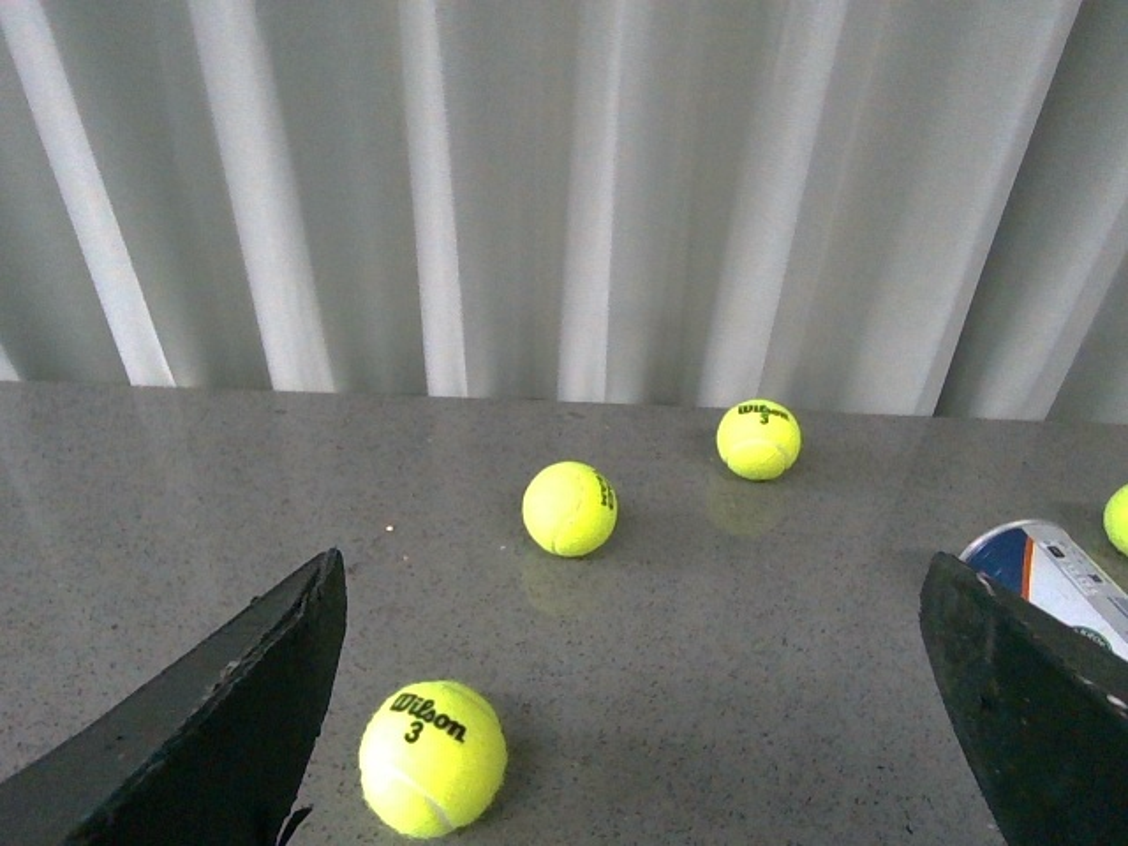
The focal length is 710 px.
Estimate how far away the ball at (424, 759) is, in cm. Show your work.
Physical span ≈ 6.6 cm
Endpoints: (360, 759), (506, 759)
Span in the image = 506 - 360 = 146 px
Distance = focal length * physical span / span in the image = 710 * 6.6 / 146 = 32.1 cm
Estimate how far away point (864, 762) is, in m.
0.376
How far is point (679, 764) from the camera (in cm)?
37.1
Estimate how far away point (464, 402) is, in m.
0.691
